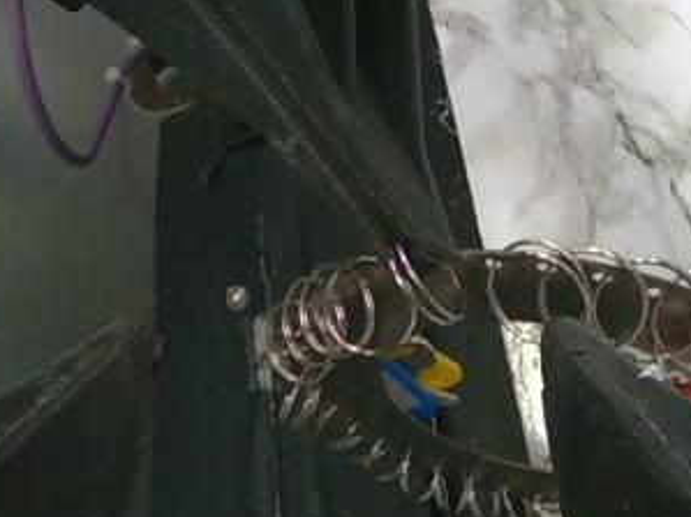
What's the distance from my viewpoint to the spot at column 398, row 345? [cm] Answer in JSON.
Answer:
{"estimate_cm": 19.8}
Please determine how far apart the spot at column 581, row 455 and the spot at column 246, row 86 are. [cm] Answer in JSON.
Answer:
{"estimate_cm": 9.7}
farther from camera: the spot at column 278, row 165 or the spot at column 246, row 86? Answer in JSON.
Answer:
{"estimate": "spot at column 278, row 165"}
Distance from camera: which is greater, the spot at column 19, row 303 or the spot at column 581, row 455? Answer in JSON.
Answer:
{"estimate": "spot at column 19, row 303"}
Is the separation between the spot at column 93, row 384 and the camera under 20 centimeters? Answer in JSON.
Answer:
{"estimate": true}
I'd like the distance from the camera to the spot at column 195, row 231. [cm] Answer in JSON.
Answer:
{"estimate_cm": 44.5}
